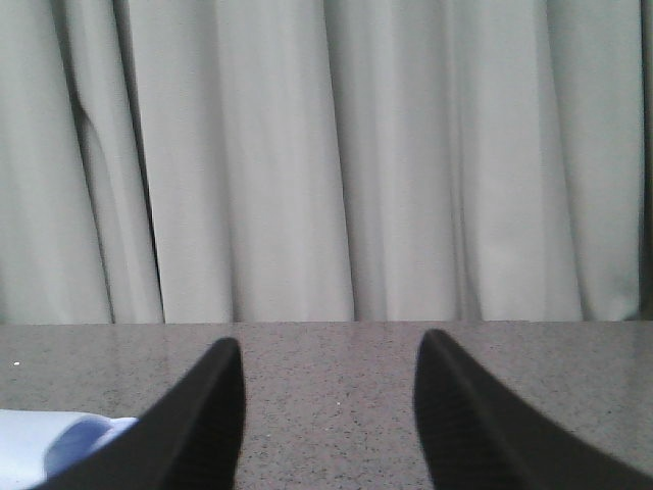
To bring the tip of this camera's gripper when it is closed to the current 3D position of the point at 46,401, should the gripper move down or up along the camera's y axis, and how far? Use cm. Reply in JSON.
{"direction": "down", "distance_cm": 13.9}

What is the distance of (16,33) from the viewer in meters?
0.65

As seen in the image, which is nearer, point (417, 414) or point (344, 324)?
point (417, 414)

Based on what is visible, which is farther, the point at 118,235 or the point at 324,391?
the point at 118,235

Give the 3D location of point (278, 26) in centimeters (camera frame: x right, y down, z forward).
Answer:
(-6.5, -25.9, 62.4)

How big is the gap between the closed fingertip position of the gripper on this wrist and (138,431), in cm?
5.2

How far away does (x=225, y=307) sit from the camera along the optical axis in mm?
713

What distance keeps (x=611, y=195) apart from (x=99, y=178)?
0.68 meters

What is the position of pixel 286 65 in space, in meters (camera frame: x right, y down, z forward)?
(-0.055, -0.212, 0.630)

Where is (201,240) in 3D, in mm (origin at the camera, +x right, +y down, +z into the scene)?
(-176, 8, 685)

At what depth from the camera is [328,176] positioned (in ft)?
2.15

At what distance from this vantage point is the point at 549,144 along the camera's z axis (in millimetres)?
606

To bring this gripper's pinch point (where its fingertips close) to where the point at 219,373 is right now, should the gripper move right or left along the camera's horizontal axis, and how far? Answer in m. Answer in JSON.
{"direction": "left", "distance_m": 0.021}

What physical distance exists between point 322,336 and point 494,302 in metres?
0.23

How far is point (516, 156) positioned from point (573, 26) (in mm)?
167

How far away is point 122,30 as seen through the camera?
2.163 feet

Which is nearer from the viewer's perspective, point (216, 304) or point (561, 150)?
point (561, 150)

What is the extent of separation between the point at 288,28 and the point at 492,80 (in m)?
0.26

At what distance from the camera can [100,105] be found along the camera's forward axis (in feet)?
2.17

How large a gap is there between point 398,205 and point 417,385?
576 millimetres

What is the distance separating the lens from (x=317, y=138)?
0.64 m

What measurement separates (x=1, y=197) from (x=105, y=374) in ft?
1.12

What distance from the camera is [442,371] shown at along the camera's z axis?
95 millimetres

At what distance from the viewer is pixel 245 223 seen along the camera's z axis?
2.315 feet

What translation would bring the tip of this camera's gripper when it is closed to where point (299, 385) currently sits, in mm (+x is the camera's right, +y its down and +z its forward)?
(-33, 124, 401)

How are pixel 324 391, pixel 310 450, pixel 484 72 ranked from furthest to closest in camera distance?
pixel 484 72 → pixel 324 391 → pixel 310 450

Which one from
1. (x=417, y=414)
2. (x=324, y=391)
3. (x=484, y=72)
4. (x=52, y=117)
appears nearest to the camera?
(x=417, y=414)
